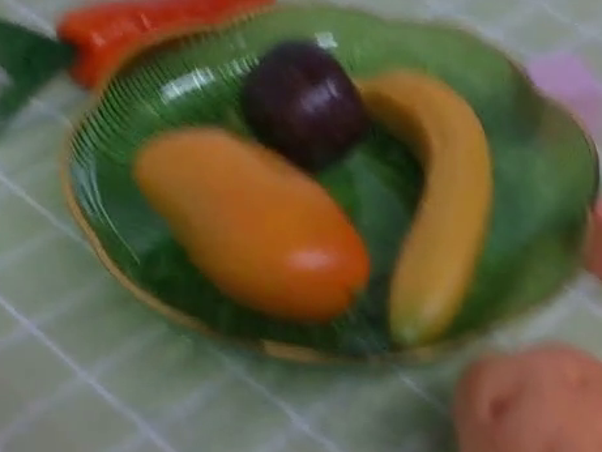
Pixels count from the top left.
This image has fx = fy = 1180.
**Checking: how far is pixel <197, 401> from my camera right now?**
approx. 48.7 centimetres

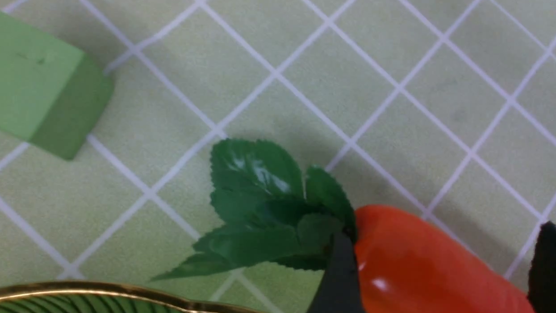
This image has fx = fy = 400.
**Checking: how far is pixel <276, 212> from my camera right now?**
approx. 15.3 centimetres

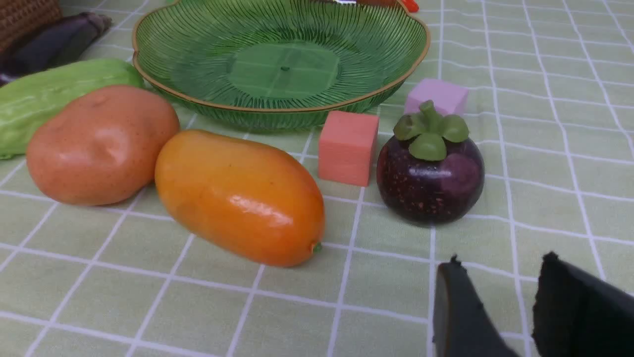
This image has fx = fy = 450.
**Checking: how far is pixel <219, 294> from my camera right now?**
approx. 24.2 centimetres

